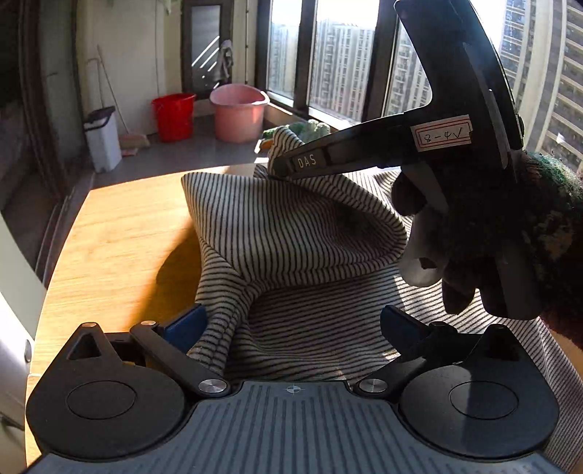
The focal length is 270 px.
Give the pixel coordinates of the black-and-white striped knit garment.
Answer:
(292, 225)

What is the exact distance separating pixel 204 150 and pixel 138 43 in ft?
3.558

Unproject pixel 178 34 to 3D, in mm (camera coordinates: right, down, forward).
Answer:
(-894, -1618, 1536)

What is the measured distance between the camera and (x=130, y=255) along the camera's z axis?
21.6cm

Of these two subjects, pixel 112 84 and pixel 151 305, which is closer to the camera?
pixel 151 305

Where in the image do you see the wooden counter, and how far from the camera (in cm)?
[120, 240], 22.9 cm

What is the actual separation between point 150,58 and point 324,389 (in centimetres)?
232.5

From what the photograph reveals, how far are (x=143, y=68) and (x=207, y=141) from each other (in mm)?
846

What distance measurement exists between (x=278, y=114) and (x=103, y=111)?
1.247 metres

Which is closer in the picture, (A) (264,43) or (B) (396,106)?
(B) (396,106)

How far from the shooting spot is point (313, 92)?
5.379 ft

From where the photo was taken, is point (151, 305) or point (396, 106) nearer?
point (151, 305)

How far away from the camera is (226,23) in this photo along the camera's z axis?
1641 millimetres

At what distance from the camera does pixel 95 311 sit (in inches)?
6.57

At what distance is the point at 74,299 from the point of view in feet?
0.560

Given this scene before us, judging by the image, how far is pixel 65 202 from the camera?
3.430 feet

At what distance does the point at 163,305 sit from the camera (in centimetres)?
18.2

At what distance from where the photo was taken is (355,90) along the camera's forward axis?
1.313m

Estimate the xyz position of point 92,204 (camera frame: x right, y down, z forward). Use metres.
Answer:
(-0.255, -0.045, 0.274)
